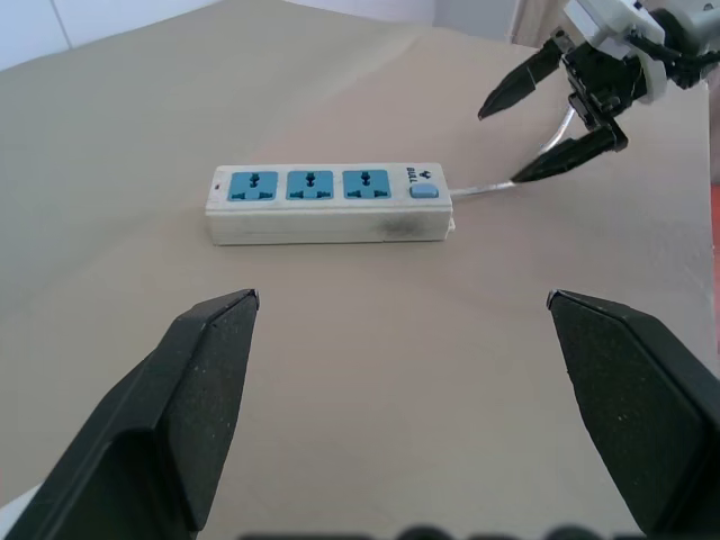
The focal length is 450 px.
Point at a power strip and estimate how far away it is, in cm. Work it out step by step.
Pixel: (366, 201)
Opposite edges: (206, 206), (450, 201)
Apparent size = √((450 − 206)² + (206 − 201)²) = 244 px
True size ≈ 17.1 cm
Depth = focal length × true size ÷ apparent size = 450 × 17.1 ÷ 244 = 31.5 cm
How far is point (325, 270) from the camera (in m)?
0.306
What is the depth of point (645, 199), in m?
0.378
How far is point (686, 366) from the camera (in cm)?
6.6
